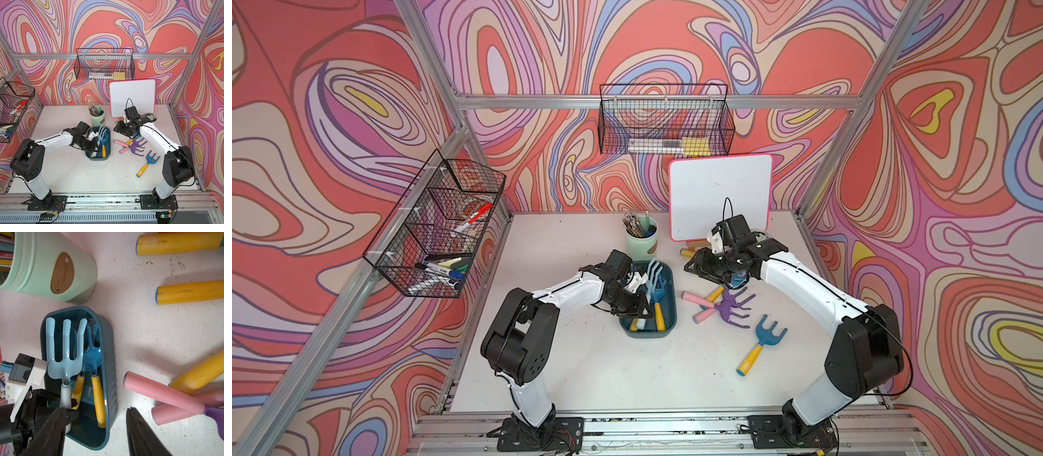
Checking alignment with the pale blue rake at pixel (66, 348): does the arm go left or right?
Left.
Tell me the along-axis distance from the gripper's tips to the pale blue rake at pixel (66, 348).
5.8 in.
